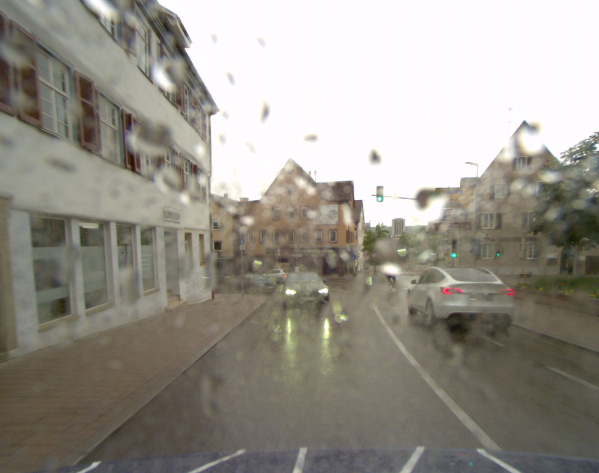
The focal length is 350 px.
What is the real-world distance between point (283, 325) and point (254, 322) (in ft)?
4.08

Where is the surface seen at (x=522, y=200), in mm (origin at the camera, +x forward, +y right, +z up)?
(35770, 22845, 3525)

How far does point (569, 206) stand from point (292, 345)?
15.7m

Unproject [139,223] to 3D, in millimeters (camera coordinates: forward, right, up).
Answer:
(10156, -4617, 333)

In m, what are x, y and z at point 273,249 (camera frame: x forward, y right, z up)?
(43.80, -3.25, -1.82)

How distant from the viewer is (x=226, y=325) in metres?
10.0

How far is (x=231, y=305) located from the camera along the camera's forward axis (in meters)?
15.5

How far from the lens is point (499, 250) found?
34043 mm

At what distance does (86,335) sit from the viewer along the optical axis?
292 inches

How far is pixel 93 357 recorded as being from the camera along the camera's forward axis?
20.0 ft

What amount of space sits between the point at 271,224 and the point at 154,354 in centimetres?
3769

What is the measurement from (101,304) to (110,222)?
2528 mm

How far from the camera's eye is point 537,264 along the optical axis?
35079 millimetres

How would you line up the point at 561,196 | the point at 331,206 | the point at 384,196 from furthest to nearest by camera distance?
the point at 331,206, the point at 384,196, the point at 561,196

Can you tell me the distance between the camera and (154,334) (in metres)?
8.36

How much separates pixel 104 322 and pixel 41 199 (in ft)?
10.6

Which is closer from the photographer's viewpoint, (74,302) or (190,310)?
(74,302)

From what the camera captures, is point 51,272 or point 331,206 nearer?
point 51,272

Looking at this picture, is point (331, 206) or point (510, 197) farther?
point (331, 206)

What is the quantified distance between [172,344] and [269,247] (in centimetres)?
3654

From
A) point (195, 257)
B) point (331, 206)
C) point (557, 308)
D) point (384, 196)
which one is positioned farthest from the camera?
point (331, 206)

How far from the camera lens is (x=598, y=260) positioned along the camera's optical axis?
109 ft

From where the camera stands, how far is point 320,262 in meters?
42.6
